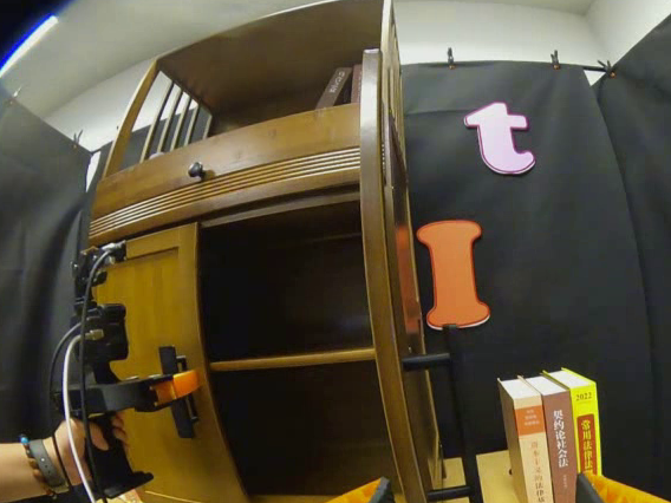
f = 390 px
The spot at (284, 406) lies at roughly 87.2 cm from the camera.
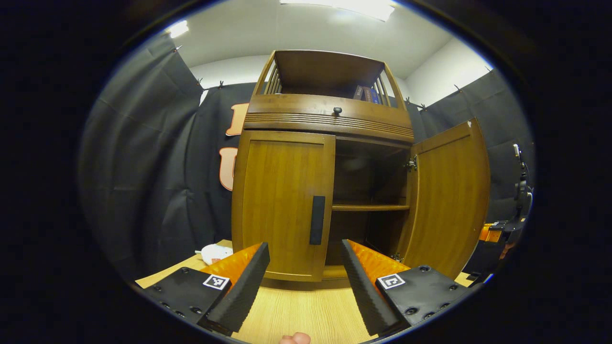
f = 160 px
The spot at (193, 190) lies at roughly 84.7 cm from the camera.
